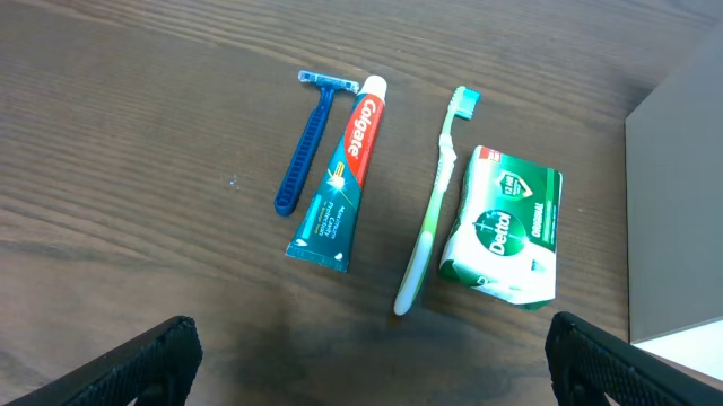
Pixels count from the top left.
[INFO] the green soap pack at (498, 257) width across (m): 0.05
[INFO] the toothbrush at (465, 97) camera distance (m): 0.28
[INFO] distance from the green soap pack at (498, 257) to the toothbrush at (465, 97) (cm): 14
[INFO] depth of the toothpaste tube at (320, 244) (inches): 8
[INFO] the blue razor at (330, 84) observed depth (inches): 11
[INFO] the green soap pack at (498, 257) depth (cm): 19
